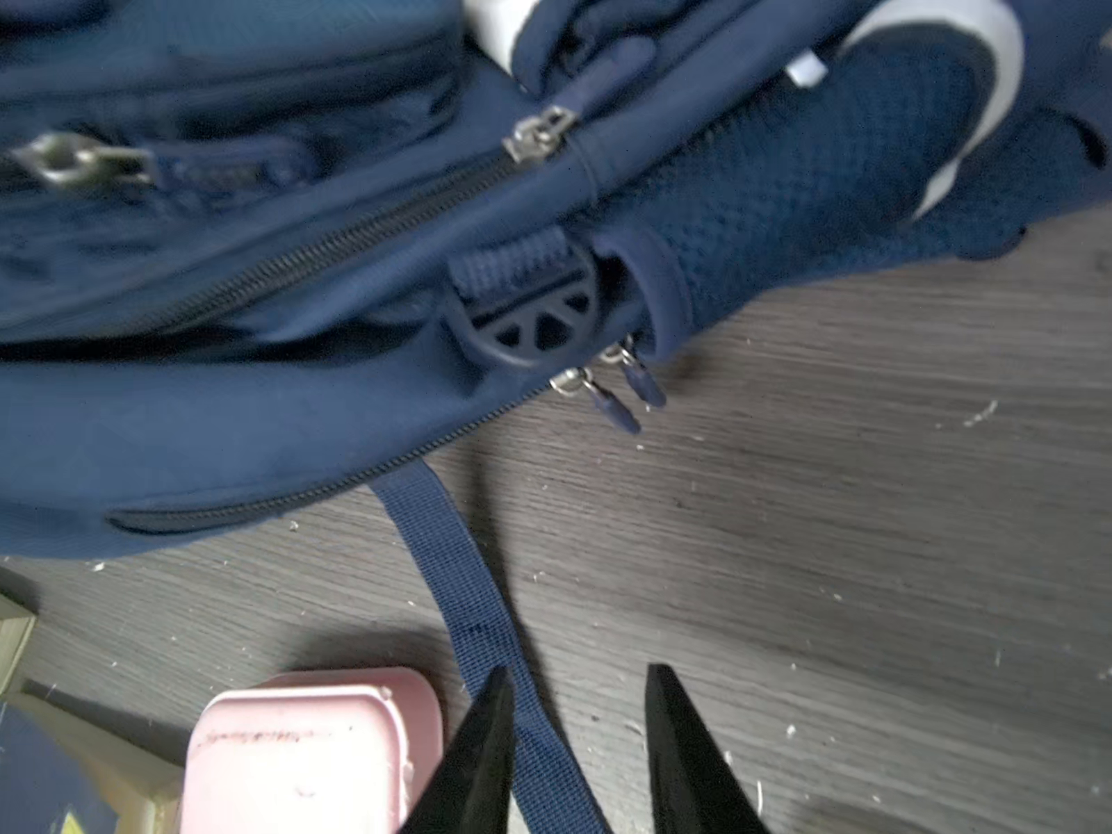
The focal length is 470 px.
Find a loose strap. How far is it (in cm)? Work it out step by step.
Location: (464, 577)
Opposite edges: (459, 671), (521, 643)
Span in the image = √((521 − 459)² + (671 − 643)²) = 68 px
True span ≈ 2.5 cm
Distance from the camera = focal length × true span ÷ span in the image = 470 × 2.5 ÷ 68 = 17.3 cm
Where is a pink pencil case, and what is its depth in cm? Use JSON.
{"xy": [306, 744], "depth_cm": 15.3}
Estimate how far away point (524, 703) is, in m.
0.164
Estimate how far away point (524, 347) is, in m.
0.096
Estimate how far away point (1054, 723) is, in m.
0.130
